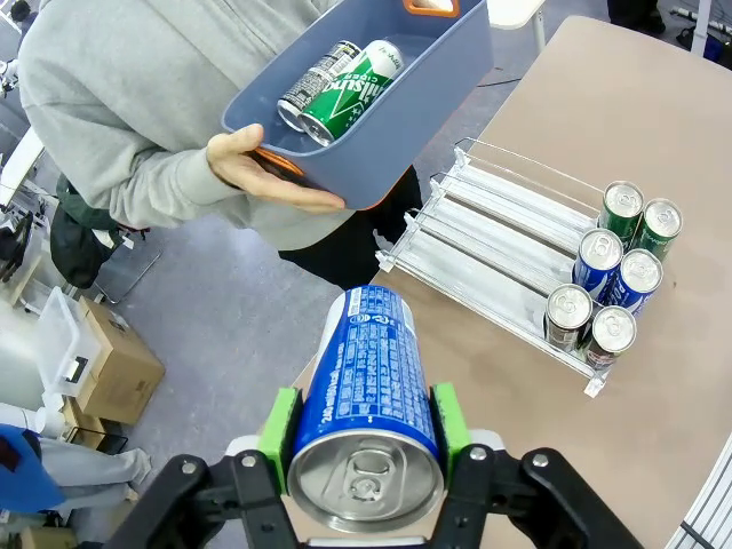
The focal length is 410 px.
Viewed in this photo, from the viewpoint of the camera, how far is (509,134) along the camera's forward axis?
0.67m

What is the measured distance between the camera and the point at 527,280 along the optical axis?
0.56 m

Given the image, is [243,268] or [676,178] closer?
[676,178]

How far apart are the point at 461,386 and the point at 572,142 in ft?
1.46

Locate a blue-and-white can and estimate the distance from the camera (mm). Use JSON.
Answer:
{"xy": [368, 366], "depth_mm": 137}

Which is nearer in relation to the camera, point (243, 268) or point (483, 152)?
point (483, 152)

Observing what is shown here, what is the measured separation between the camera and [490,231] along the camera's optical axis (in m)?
0.61

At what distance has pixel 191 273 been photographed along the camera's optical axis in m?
2.10

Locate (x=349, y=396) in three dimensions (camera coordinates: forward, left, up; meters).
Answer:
(0.121, 0.006, -0.036)

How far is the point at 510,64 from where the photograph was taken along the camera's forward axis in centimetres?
191.8

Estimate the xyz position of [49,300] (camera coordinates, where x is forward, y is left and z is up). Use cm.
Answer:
(171.0, 167.2, -12.0)

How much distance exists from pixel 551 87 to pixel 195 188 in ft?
2.16

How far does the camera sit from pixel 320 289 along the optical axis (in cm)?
176.4

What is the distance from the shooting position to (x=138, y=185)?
45.0cm

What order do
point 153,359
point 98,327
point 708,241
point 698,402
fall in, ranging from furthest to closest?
1. point 153,359
2. point 98,327
3. point 708,241
4. point 698,402

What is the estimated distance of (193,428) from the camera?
5.545 feet

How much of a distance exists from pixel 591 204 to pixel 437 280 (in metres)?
0.27

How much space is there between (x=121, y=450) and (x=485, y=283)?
210.8 centimetres
